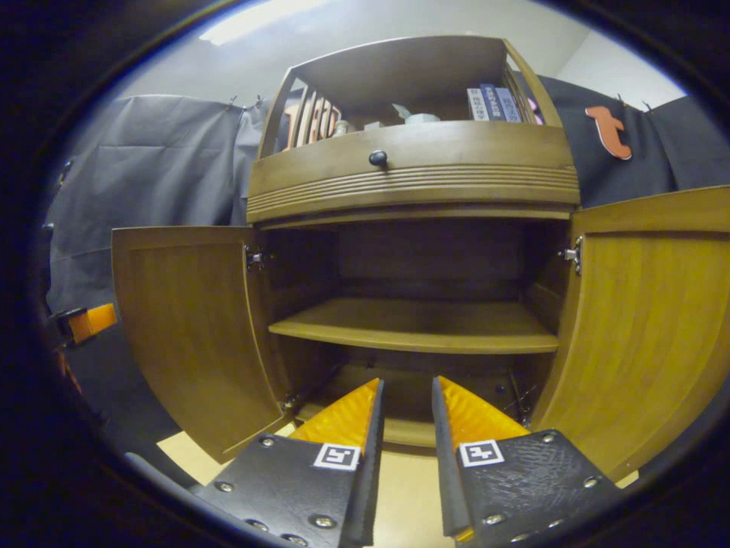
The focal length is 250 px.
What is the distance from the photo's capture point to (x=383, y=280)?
0.662m

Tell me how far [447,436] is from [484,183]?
293 millimetres

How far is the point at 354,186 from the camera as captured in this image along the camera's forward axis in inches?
12.54

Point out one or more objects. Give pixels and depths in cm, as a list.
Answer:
- dark knob [378,158]: 28.7 cm

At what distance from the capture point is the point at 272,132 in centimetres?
43.2

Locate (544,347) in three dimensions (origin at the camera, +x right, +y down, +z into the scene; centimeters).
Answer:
(26.6, 12.7, 28.4)

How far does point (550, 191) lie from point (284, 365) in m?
0.603

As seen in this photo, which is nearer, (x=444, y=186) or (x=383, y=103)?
(x=444, y=186)

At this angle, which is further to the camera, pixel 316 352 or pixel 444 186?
pixel 316 352

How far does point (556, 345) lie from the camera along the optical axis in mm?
273

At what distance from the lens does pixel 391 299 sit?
2.058 ft

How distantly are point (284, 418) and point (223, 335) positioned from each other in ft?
0.927

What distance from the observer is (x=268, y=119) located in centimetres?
41.8

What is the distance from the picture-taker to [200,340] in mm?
312

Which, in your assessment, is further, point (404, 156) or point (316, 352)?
point (316, 352)

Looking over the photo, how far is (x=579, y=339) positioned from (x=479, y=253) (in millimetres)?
386

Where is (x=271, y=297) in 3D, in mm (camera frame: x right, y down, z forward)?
(-188, 53, 468)

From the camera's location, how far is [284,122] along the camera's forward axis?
796 mm
